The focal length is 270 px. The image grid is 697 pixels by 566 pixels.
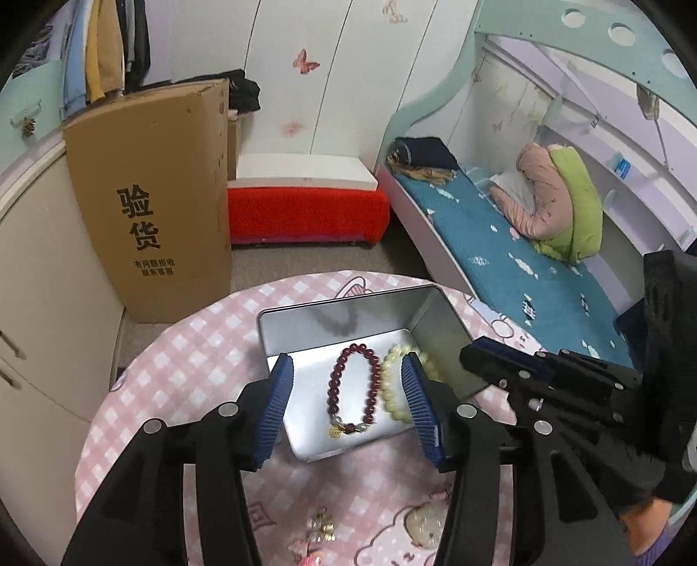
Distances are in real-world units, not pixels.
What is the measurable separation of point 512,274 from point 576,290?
0.547 metres

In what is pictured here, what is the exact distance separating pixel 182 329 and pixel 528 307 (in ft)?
3.265

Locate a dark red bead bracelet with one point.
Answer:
(351, 388)

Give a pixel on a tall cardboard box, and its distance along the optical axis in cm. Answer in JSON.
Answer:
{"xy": [161, 205], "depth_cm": 57.2}

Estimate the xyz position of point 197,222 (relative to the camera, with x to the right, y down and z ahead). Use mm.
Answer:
(-431, -197, 657)

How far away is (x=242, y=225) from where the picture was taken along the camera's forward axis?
111.0 cm

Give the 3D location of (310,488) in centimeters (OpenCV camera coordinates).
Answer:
(-2.8, 14.0, 15.3)

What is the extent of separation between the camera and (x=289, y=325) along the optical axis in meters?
0.185

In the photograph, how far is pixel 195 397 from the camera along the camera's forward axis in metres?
0.175

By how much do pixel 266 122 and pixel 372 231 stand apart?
2.600ft

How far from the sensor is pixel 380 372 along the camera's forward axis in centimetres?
22.4

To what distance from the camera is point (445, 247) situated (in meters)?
0.960

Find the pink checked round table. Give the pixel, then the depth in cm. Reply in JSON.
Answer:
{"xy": [183, 366], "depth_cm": 18.8}

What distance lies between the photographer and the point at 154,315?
33.96 inches

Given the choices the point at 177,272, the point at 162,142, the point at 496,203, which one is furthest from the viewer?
the point at 496,203

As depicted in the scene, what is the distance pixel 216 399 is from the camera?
18.0 centimetres

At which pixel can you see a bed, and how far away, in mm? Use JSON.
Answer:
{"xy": [501, 257], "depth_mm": 977}

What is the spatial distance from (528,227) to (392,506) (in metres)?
1.403

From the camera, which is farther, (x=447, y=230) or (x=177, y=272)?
(x=447, y=230)

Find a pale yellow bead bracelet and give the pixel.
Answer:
(392, 388)

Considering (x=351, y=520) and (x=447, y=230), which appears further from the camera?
(x=447, y=230)

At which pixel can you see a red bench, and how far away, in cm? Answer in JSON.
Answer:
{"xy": [305, 209], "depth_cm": 115.2}

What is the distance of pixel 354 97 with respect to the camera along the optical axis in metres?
1.100
